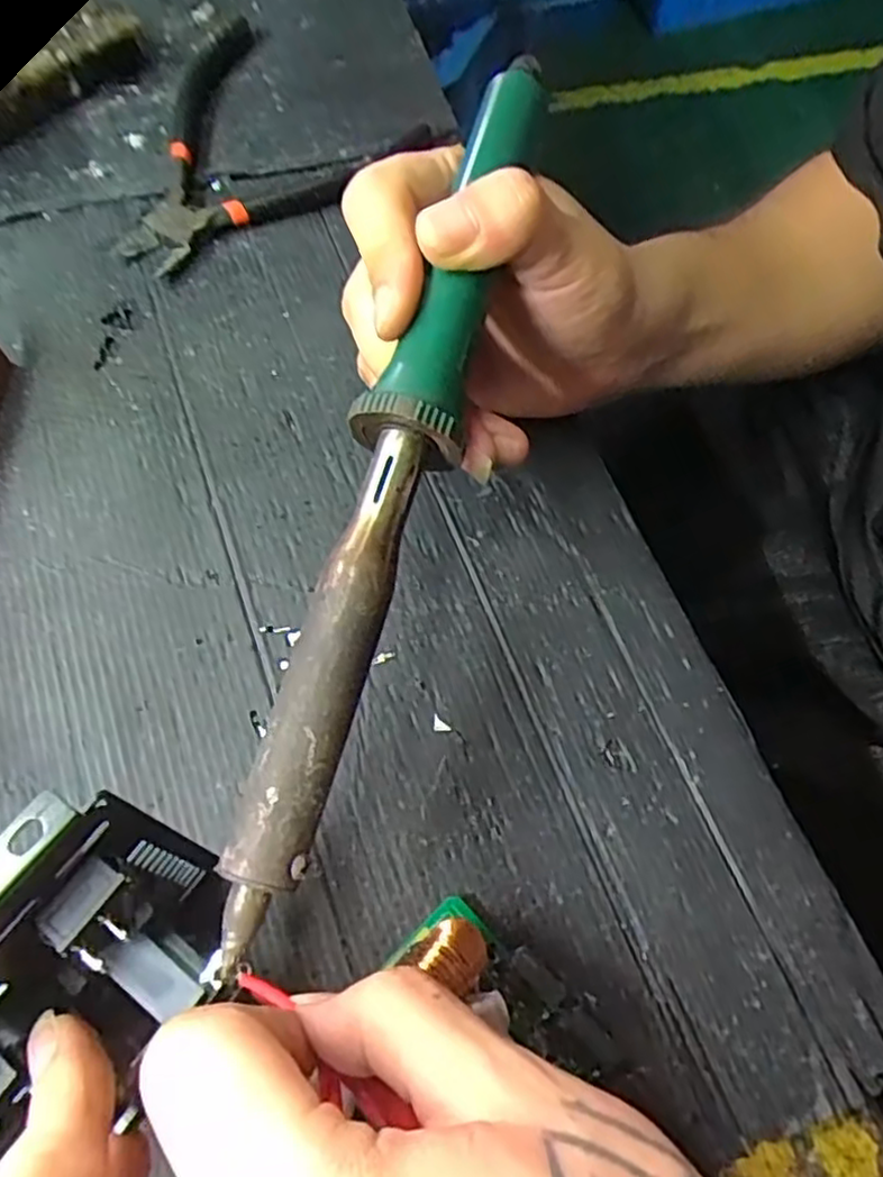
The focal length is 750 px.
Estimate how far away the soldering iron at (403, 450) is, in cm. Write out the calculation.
Opposite edges: (491, 81), (228, 988)
Physical span parallel to the image plane ≈ 25.9 cm
Span in the image = √((491 - 228)² + (988 - 81)²) = 944 px
Depth = focal length × physical span / span in the image = 750 × 25.9 / 944 = 20.6 cm
